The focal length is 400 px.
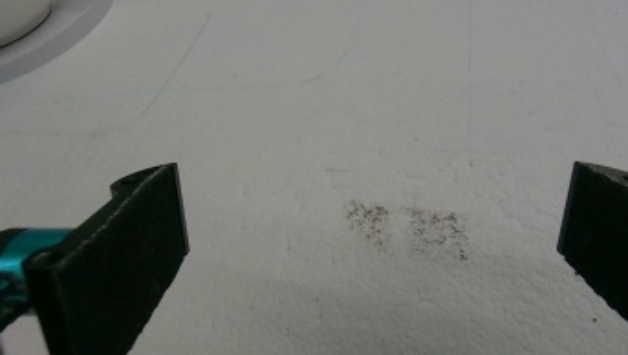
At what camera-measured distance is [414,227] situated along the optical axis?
161 mm

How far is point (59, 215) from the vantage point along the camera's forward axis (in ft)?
0.75

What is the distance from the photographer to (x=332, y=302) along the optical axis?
15.3cm

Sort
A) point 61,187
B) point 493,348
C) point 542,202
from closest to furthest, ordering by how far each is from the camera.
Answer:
point 493,348
point 542,202
point 61,187

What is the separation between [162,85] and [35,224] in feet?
0.38

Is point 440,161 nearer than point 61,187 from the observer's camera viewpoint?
Yes

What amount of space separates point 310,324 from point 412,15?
0.642 feet

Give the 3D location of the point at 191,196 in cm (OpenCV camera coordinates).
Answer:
(-6.3, 1.0, 20.9)

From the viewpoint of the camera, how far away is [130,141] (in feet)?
0.82

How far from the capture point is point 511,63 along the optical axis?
19.9 cm

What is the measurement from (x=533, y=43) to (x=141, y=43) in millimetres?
292

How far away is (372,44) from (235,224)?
13.7 centimetres

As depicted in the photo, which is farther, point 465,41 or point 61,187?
point 61,187

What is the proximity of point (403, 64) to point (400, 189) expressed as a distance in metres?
0.09

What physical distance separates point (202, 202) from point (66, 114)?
0.16 m

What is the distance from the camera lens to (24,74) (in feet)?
1.17

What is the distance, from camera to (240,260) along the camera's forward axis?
177 millimetres

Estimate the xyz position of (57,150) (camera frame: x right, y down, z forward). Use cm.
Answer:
(-17.0, -1.8, 27.0)

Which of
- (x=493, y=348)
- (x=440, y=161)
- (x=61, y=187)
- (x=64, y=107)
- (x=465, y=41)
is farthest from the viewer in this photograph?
(x=64, y=107)

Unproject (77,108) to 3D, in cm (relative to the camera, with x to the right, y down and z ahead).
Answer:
(-17.2, -5.0, 29.5)

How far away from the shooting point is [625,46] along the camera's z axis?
18.4cm

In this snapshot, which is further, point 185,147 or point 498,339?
point 185,147

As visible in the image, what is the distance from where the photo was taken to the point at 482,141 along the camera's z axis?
176 mm
